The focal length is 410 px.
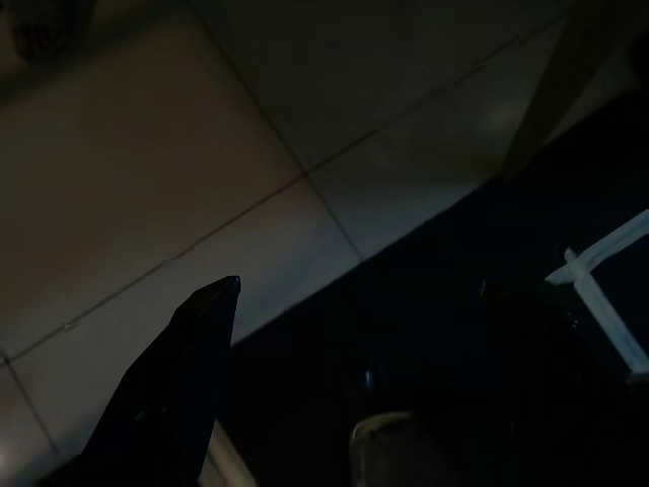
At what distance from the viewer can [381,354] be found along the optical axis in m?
0.625

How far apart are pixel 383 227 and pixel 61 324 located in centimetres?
52.0

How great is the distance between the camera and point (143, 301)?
636mm

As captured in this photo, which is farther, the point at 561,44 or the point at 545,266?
the point at 545,266

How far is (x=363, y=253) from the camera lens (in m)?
0.648

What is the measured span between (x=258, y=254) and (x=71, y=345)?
1.033 ft

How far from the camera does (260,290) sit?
0.639 metres

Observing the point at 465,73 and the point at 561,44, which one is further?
the point at 465,73

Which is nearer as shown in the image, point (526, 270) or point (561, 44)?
point (561, 44)

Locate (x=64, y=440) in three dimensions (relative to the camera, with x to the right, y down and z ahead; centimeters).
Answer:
(-38.9, 28.9, 60.3)

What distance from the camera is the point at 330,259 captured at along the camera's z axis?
0.646 m

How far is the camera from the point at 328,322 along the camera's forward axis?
0.632 m

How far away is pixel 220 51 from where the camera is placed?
70.0cm

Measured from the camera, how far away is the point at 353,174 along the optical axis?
66.6 centimetres

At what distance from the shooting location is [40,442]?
601mm

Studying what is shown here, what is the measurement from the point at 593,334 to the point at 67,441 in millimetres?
809

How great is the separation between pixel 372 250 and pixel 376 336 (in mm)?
133

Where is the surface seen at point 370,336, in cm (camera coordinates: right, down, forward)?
(6.5, 14.0, 62.9)

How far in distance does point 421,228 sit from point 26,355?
635 mm

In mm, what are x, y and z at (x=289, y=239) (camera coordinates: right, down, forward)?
(-61, -7, 650)

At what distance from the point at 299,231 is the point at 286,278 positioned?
76mm
